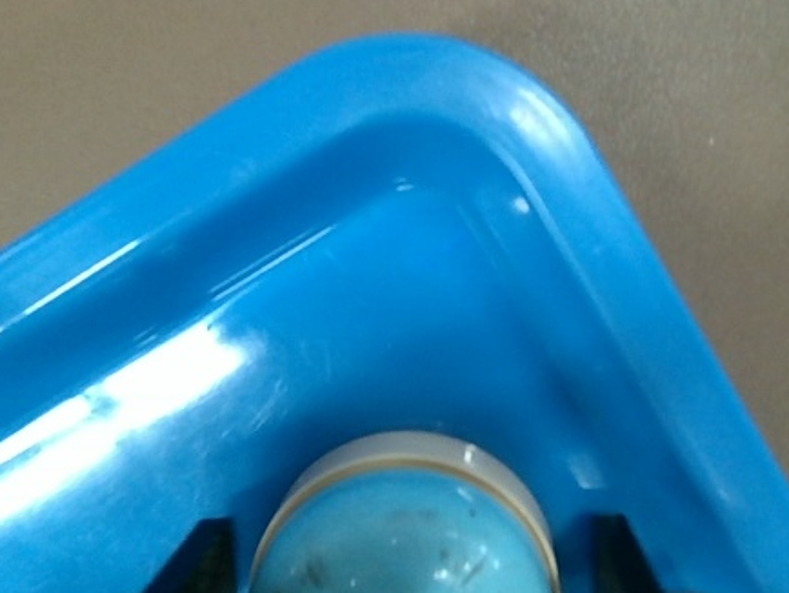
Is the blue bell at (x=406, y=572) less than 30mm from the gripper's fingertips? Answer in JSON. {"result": false}
